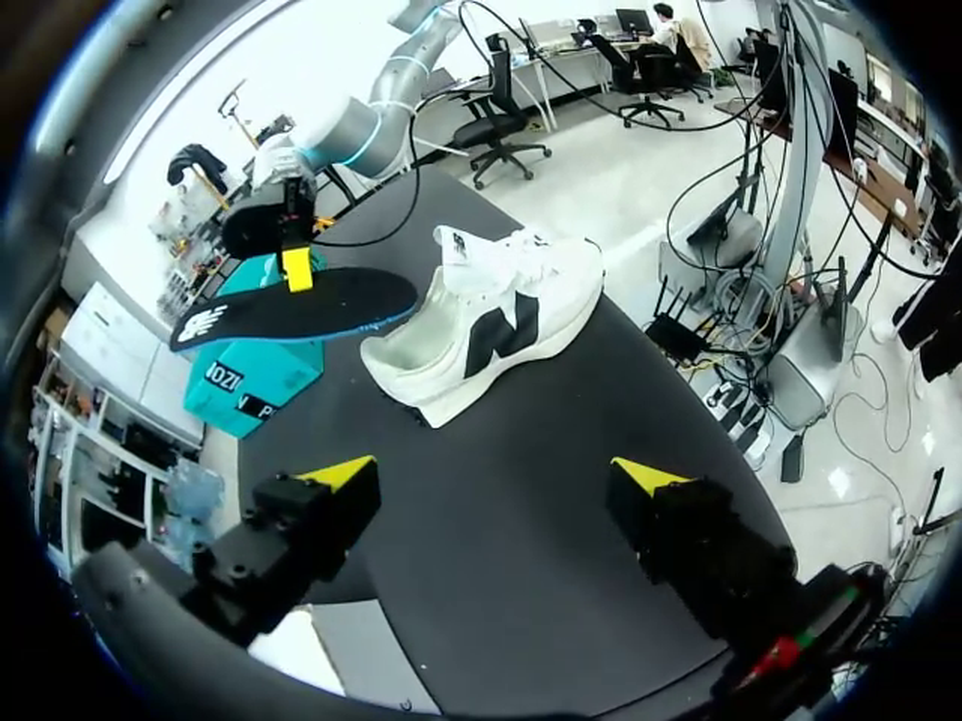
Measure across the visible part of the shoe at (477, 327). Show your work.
Actual span ~ 22.9 cm
Edge pixels: (421, 414), (536, 236)
Span in pixels = sqrt((536 - 421)**2 + (414 - 236)**2) = 212 px
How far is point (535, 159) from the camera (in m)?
2.15
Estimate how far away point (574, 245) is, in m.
0.34
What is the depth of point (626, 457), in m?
0.26
